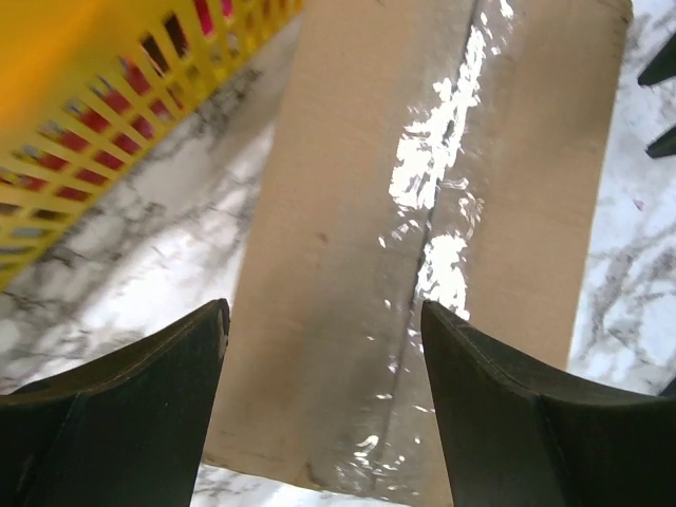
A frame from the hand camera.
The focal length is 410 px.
How much distance separates the camera from the point at (x=507, y=189)? Round it.
=> The depth is 20 cm.
What depth would a depth sensor at the camera report for the point at (x=595, y=177)? Round it.
=> Close to 20 cm.
For this image, determine the depth of the point at (x=641, y=111). Round it.
=> I'd estimate 32 cm.
Say the depth of the box at pixel (x=423, y=211). Round it.
=> Around 19 cm.
I'd like the distance from the camera to the point at (x=246, y=432). Round it.
=> 18 cm, roughly.
